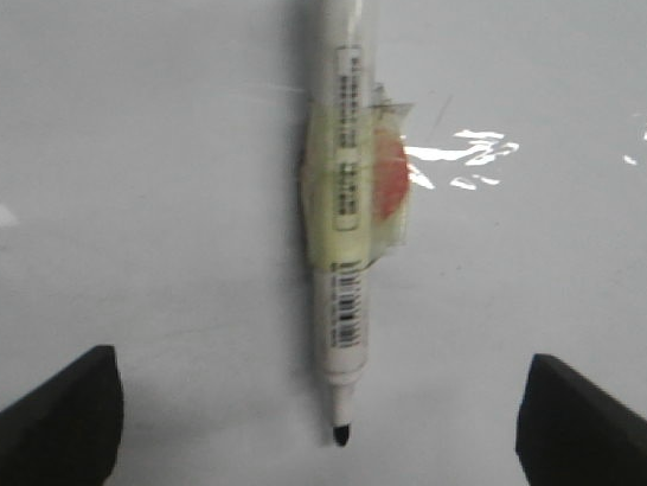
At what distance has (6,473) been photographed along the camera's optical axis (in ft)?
0.247

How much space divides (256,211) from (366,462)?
0.089 meters

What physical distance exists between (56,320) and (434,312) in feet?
0.366

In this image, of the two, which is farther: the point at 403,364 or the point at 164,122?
the point at 403,364

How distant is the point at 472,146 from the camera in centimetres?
17.2

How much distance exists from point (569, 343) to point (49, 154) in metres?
0.166

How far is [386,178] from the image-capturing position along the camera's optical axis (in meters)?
0.158

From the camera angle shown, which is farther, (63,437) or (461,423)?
(461,423)

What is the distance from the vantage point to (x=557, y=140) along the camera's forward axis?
17.4 centimetres

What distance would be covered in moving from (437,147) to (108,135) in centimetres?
9.3

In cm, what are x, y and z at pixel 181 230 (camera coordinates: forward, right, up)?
(16.8, -4.1, 0.4)

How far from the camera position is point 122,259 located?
0.552 ft

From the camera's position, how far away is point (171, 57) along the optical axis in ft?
0.520

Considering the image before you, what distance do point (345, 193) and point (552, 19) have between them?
8.1cm

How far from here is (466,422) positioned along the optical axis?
19.1cm

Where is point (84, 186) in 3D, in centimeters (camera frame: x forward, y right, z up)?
(16.3, -6.6, 1.6)

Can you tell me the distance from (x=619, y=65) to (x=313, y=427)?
142 mm

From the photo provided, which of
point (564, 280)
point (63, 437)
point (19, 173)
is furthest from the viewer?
point (564, 280)

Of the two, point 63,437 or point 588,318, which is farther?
point 588,318

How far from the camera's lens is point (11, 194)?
16.2cm

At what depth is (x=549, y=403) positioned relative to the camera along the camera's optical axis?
104 millimetres

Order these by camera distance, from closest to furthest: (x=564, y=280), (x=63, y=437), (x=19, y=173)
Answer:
(x=63, y=437), (x=19, y=173), (x=564, y=280)

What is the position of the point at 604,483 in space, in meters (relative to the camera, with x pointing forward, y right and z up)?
(0.087, 0.041, -0.035)
